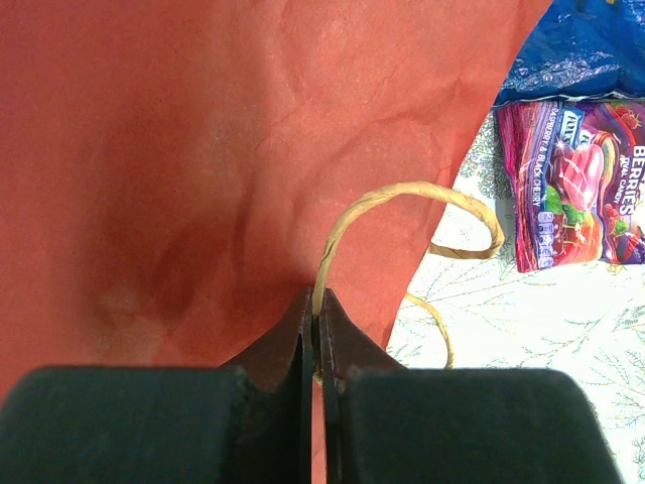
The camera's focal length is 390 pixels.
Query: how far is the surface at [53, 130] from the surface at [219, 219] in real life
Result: Looks like 5.9 cm.
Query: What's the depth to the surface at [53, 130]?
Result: Around 12.6 cm.
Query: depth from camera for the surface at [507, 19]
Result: Depth: 15.0 cm.
